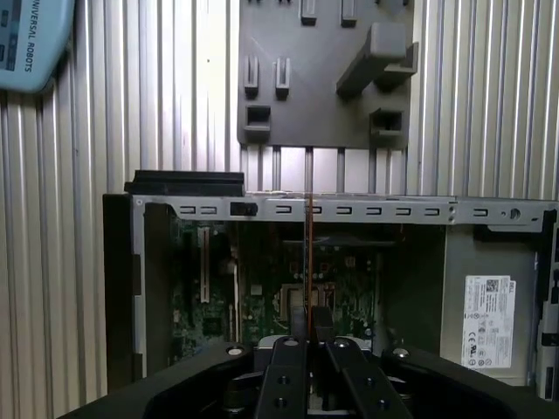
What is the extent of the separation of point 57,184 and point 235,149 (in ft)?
0.706

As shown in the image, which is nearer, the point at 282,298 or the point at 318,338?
the point at 318,338

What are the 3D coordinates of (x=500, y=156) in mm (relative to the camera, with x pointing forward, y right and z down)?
(426, 275, -71)

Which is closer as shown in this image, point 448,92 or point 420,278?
point 420,278

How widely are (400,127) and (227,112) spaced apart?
0.199 metres

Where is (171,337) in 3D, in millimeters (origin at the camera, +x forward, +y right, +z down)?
(397, -125, 143)

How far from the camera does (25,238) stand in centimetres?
40.9

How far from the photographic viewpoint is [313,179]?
41.9cm

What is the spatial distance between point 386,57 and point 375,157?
160 millimetres

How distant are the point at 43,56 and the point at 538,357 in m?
0.550

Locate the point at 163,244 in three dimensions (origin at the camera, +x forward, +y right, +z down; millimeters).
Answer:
(339, -114, 31)

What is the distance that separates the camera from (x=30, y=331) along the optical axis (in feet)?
1.374

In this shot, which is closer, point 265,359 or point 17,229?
point 265,359

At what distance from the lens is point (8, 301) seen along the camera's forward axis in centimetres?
41.3

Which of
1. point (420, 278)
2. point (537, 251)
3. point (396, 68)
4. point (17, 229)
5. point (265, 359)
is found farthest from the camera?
point (17, 229)

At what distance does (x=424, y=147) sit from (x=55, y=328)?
19.81 inches

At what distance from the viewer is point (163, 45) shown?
40.1cm

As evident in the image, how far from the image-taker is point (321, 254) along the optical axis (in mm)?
414

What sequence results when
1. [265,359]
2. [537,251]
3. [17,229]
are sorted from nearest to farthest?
1. [265,359]
2. [537,251]
3. [17,229]

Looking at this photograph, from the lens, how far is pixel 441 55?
41.5cm

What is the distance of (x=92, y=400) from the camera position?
42.8cm

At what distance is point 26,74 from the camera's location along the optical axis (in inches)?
14.35

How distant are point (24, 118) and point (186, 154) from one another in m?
0.193
